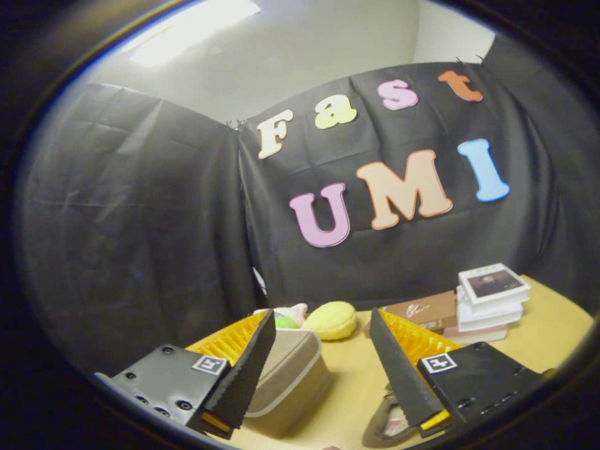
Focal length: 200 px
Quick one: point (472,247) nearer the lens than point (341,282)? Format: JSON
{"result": true}

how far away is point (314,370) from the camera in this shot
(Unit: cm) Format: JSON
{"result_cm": 28.2}

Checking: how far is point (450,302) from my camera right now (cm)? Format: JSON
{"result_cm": 40.0}

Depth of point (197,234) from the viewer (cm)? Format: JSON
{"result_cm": 86.4}

